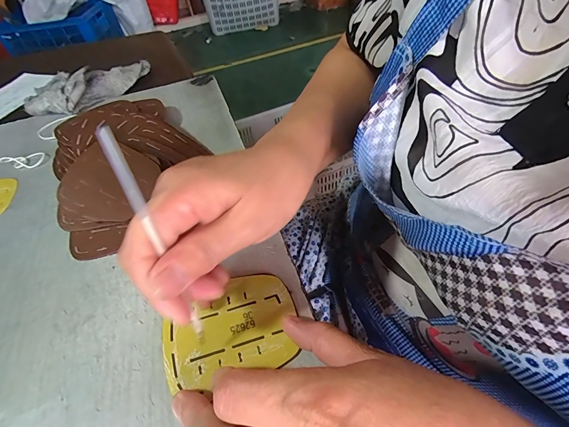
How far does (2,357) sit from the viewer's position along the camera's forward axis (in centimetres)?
20.6

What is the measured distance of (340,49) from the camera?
336 mm

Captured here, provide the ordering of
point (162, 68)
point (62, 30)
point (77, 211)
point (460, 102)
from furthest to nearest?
point (62, 30) > point (162, 68) > point (77, 211) > point (460, 102)

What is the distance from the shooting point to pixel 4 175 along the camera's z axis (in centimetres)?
33.5

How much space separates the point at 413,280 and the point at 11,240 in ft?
1.132

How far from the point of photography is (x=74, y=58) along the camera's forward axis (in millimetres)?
565

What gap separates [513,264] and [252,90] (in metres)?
2.091

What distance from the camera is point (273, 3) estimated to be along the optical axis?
244.2cm

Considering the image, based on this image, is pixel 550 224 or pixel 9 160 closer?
pixel 550 224

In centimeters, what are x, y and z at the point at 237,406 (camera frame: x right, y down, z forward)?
(-2.0, 8.2, 13.2)

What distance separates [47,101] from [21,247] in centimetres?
22.5

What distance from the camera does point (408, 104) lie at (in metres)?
0.204

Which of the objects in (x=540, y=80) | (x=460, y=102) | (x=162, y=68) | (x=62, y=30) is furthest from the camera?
(x=62, y=30)

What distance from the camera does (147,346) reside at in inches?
7.98

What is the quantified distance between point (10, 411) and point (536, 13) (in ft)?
1.146

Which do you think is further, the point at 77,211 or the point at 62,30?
the point at 62,30

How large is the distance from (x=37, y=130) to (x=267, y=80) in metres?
1.861

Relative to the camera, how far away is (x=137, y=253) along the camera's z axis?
0.147 m

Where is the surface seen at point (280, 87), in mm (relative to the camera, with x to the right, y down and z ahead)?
(-24, -851, 2099)

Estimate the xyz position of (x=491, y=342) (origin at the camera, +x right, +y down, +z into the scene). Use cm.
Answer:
(11.1, 6.9, 16.6)

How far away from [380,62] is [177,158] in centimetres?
21.7

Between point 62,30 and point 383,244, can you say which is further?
point 62,30

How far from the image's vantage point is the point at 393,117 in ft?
0.673
